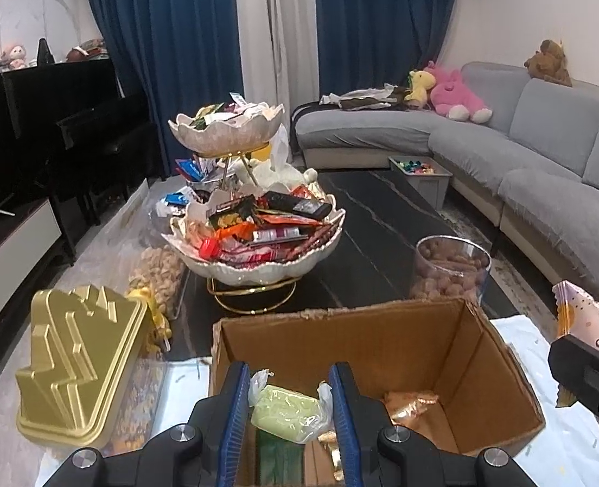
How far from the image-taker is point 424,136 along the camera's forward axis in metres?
1.753

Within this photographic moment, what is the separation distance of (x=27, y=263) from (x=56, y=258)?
0.909 ft

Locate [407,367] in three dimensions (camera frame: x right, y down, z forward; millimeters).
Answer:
(114, 126, 319)

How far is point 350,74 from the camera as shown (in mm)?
2348

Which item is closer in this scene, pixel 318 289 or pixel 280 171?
pixel 318 289

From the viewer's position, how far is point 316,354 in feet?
0.964

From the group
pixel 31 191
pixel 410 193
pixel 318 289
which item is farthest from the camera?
pixel 31 191

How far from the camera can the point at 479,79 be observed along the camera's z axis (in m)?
2.016

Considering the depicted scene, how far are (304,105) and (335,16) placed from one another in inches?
31.19

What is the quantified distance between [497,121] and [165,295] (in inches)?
86.55

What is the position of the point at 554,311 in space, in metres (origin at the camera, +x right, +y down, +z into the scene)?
(0.971, 0.220, 0.974)

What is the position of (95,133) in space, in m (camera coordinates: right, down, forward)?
(-1.105, -0.645, 1.523)

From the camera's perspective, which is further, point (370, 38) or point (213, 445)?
point (370, 38)

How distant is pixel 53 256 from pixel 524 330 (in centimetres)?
177.6

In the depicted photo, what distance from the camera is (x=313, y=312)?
273 millimetres

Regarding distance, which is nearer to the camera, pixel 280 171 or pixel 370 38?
pixel 280 171

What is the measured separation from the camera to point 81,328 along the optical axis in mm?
266

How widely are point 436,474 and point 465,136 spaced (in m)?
1.805

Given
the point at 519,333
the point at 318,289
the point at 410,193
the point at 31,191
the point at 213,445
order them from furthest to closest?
the point at 31,191, the point at 410,193, the point at 318,289, the point at 519,333, the point at 213,445

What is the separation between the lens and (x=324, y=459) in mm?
285

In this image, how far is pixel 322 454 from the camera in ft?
0.951

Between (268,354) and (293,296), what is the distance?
0.245m

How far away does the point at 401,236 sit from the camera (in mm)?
685
